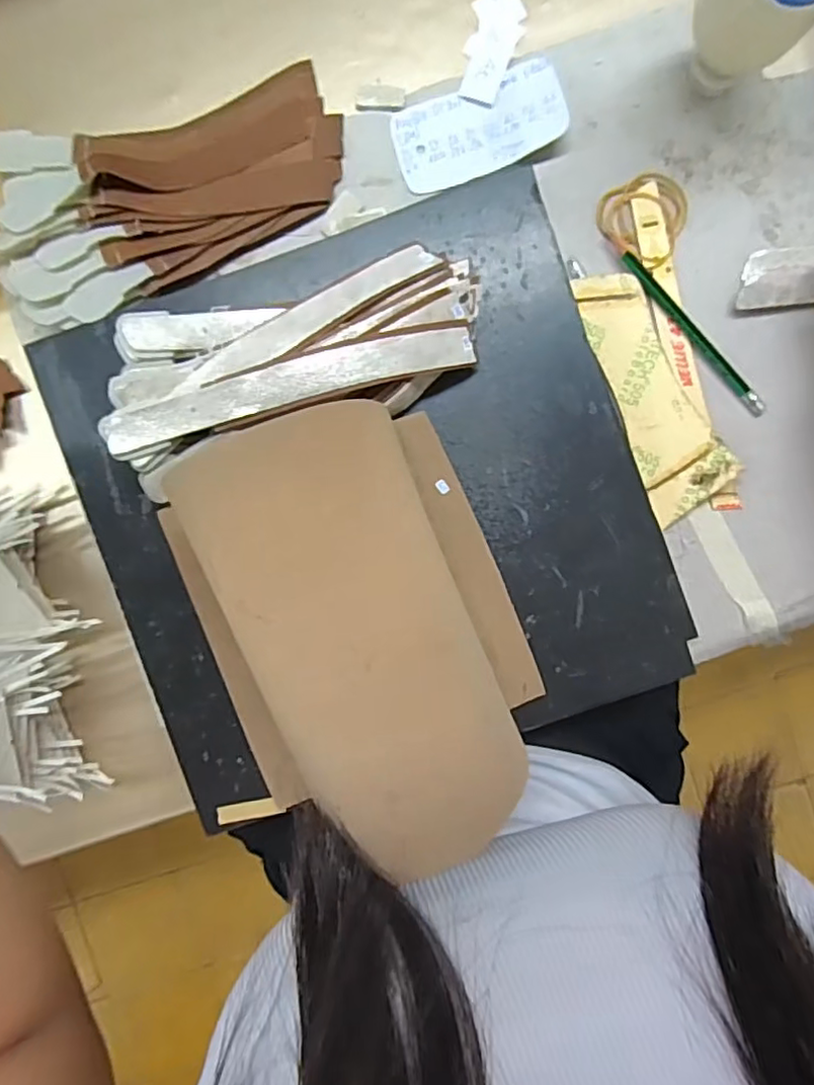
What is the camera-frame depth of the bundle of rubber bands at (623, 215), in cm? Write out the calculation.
Edge pixels: (653, 172), (653, 267)
Physical span across the view ≈ 5.9 cm
Span in pixels = 267 − 172 = 95 px
Focal length ≈ 620 px
Depth = focal length × physical span ÷ span in pixels = 620 × 5.9 ÷ 95 = 38.5 cm
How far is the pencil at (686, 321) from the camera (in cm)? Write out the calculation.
Edge pixels: (610, 238), (762, 415)
Physical span across the view ≈ 14.5 cm
Span in pixels = √((762 − 610)² + (415 − 238)²) = 233 px
Depth = focal length × physical span ÷ span in pixels = 620 × 14.5 ÷ 233 = 38.6 cm
